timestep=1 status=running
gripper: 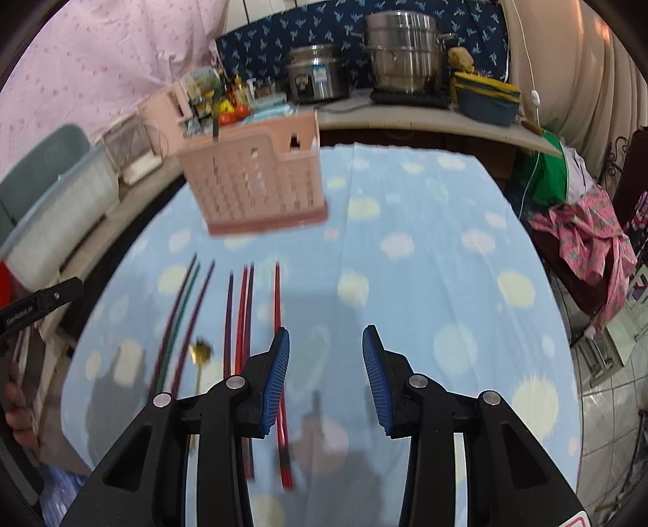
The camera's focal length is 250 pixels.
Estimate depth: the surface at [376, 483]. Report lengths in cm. 13.7 cm
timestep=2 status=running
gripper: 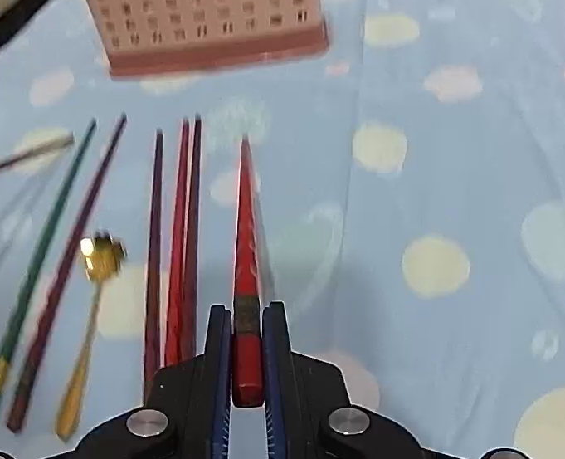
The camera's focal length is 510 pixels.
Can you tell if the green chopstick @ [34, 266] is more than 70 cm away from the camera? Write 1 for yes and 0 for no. 0
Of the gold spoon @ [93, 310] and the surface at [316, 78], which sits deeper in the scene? The surface at [316, 78]
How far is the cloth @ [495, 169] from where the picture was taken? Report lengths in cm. 27.6 cm
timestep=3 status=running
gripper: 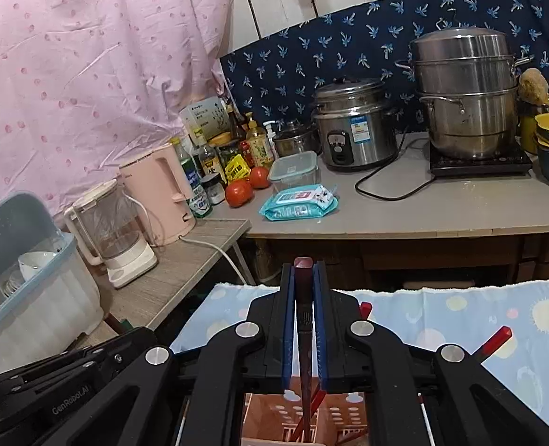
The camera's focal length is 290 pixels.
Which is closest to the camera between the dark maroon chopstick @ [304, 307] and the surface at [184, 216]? The dark maroon chopstick @ [304, 307]
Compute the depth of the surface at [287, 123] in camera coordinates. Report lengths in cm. 112.4 cm
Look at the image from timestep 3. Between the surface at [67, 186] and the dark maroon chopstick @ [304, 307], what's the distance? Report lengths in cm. 81.4 cm
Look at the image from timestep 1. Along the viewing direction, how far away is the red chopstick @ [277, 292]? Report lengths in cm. 27.2 cm
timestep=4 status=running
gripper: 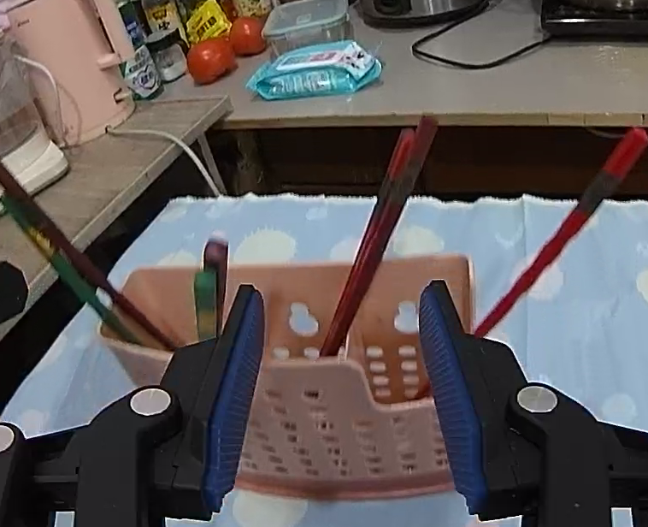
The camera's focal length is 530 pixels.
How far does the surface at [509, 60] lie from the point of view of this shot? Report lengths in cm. 67.3 cm
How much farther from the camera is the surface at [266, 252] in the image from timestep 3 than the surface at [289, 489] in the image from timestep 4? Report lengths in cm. 58.1 cm
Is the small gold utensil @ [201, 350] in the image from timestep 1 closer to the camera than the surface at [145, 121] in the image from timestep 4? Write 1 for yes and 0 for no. 1
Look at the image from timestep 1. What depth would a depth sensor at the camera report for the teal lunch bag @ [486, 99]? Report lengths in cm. 48.5 cm
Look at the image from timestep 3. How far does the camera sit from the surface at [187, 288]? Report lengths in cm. 57.0 cm
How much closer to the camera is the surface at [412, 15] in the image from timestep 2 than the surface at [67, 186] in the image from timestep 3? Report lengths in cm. 26.1 cm
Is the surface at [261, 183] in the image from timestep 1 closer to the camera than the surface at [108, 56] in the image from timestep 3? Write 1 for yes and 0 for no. 1
